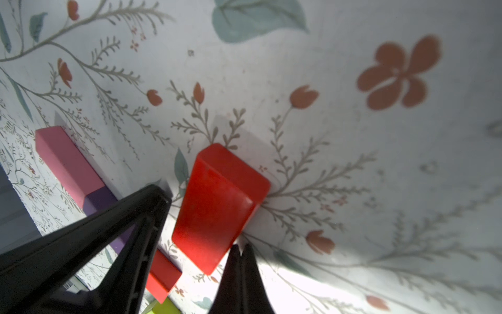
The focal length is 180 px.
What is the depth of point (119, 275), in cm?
9.0
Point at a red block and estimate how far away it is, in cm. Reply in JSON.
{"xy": [220, 207], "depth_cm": 7.3}
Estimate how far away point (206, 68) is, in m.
0.068
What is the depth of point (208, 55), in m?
0.065
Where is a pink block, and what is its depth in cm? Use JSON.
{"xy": [67, 160], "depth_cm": 13.6}
